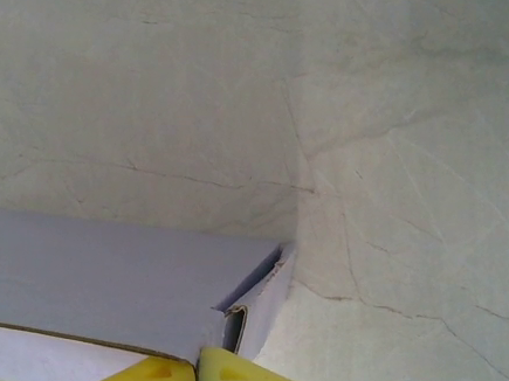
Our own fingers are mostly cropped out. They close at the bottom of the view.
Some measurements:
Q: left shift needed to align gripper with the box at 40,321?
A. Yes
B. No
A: A
